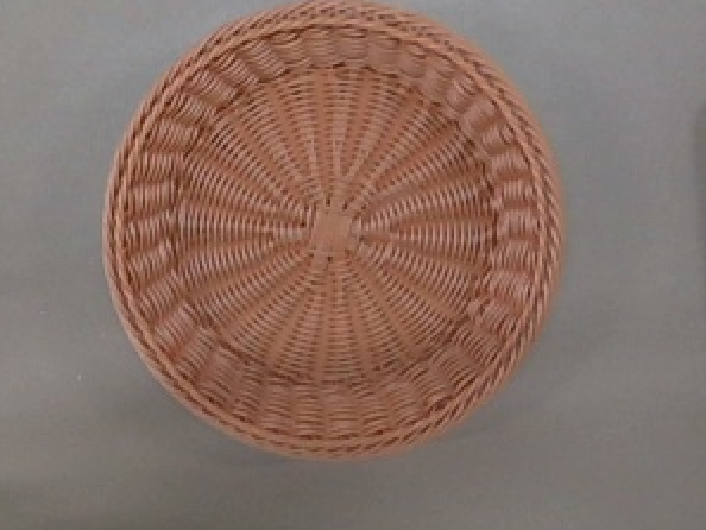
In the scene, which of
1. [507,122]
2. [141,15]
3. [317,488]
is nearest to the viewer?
[507,122]

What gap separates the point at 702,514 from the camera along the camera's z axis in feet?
2.209

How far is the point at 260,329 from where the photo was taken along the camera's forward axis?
2.100 ft

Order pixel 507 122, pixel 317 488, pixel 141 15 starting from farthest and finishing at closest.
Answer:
pixel 317 488 → pixel 141 15 → pixel 507 122

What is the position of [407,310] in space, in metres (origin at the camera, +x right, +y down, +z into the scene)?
(0.037, 0.031, 0.638)

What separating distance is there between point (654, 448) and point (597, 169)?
0.671 feet

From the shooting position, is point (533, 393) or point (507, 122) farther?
point (533, 393)

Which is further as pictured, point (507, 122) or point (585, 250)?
point (585, 250)

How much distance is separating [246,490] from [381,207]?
0.229 meters

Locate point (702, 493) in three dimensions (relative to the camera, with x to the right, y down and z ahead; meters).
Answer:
(0.253, 0.166, 0.671)

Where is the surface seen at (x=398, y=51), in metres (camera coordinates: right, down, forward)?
(0.028, -0.135, 0.588)

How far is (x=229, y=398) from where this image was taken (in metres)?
0.622

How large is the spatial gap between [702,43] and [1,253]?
0.505 m

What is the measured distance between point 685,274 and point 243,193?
1.026 feet

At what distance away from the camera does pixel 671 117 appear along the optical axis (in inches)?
25.12

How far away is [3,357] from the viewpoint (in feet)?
2.143

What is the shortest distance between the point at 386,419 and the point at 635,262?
0.206 meters

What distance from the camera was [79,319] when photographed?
0.650m

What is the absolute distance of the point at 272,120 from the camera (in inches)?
24.43

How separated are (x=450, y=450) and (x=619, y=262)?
178mm

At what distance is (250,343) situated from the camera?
0.641 metres

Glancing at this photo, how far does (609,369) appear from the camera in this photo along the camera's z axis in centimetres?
65.9

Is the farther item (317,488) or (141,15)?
(317,488)
